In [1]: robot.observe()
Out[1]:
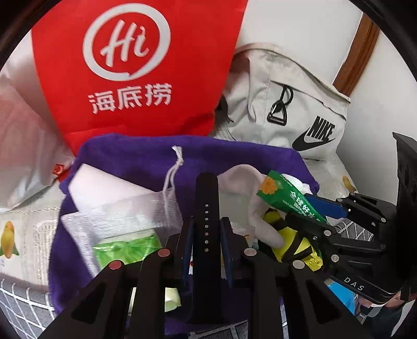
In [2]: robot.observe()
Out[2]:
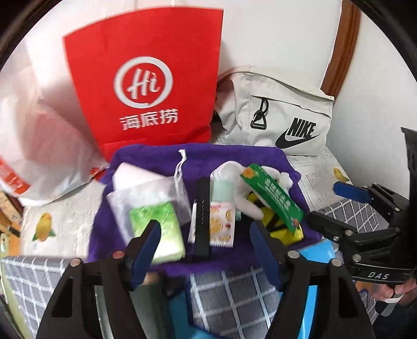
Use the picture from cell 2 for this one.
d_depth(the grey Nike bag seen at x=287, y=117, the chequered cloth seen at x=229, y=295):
3.9in
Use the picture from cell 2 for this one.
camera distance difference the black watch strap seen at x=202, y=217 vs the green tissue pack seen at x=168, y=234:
1.7in
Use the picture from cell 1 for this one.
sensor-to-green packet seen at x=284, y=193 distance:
5.7in
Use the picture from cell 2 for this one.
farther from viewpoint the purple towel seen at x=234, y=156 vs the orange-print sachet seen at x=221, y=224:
the purple towel
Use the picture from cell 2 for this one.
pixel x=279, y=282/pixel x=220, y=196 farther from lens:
pixel x=220, y=196
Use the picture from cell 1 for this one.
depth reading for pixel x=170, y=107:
6.7in
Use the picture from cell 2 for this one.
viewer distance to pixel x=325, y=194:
11.6in
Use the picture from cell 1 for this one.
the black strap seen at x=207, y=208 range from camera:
5.0in
